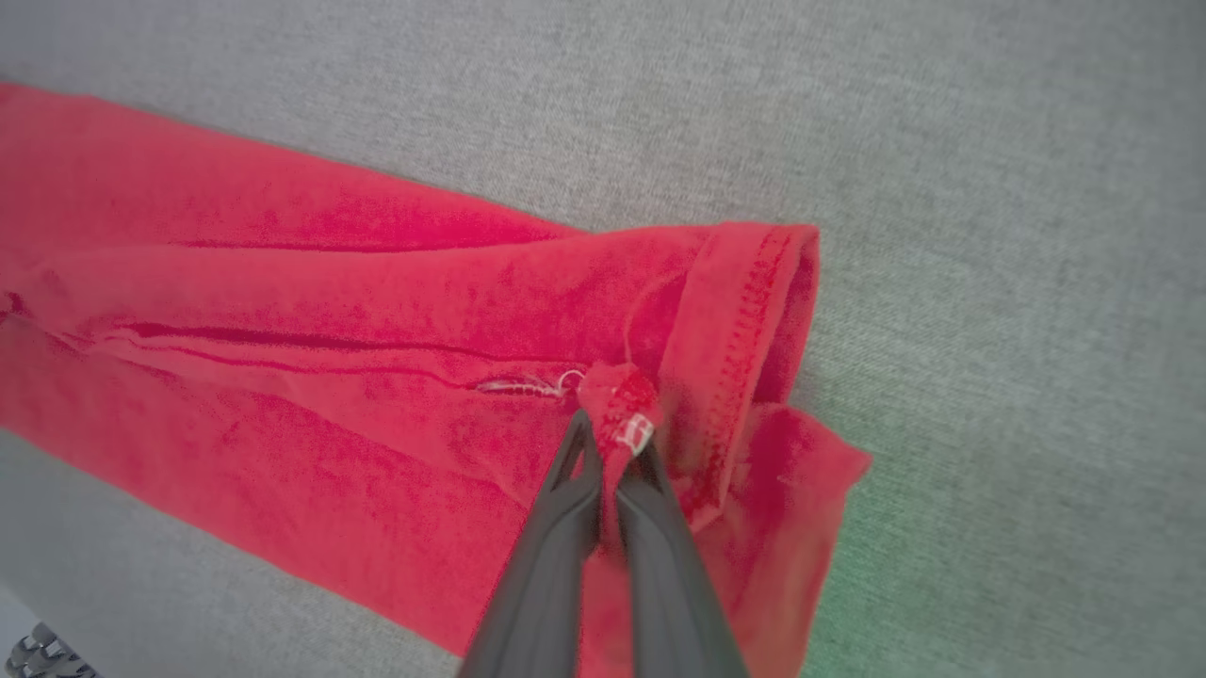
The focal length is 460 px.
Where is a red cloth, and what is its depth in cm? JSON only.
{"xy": [307, 335], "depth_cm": 14.0}
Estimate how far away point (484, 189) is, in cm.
14.2
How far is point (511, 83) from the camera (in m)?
0.146
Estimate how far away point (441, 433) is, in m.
0.123
